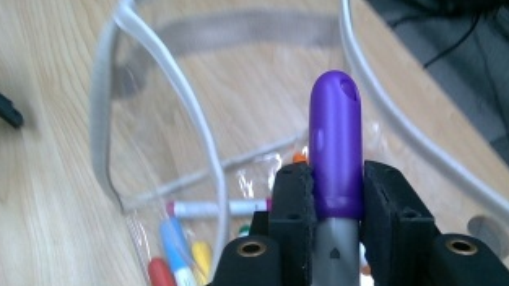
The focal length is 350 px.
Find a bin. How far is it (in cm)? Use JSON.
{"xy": [158, 60], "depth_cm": 15.0}
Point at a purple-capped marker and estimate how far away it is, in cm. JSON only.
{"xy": [334, 143], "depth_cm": 10.3}
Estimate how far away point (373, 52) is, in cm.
46.4
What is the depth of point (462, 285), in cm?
5.7
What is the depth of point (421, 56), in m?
1.469
